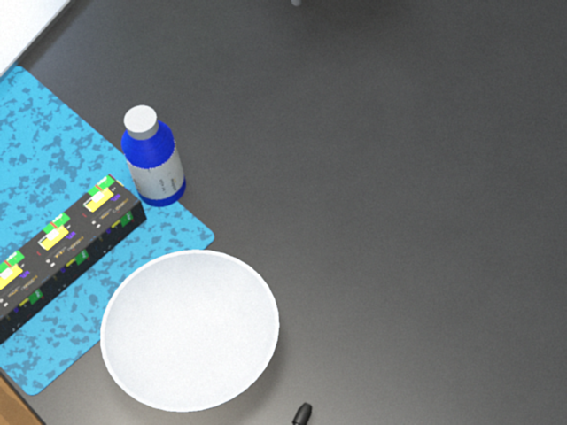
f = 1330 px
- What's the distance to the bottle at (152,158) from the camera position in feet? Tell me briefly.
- Estimated at 4.1 feet.
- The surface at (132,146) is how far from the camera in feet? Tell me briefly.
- About 4.1 feet from the camera.
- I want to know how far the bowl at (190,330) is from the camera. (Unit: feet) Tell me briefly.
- 4.1 feet, roughly.
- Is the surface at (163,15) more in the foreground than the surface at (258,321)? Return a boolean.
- False
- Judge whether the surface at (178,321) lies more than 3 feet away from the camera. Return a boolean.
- True
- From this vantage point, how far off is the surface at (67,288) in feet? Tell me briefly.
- Maybe 4.2 feet.
